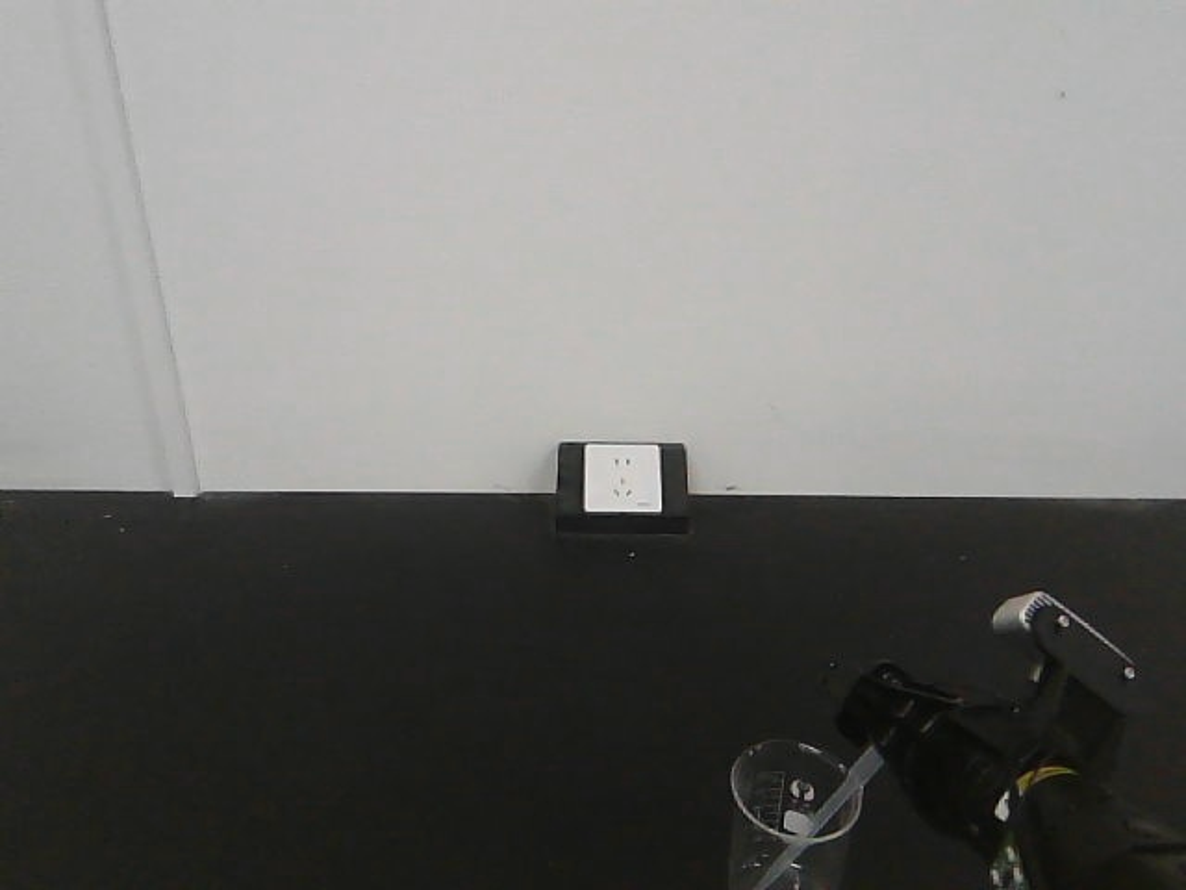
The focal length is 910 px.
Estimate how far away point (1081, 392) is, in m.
1.02
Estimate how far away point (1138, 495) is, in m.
1.06
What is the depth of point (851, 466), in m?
1.06
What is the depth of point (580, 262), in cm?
96.9
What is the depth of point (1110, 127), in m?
0.90
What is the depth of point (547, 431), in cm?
105.3
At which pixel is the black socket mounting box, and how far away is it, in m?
(675, 518), 0.991 m
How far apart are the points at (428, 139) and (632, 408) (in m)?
0.36
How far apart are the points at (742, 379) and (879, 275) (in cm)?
18.1
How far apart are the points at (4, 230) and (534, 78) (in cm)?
57.3
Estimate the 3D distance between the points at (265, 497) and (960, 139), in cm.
85.8
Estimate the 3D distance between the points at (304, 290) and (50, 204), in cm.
26.4
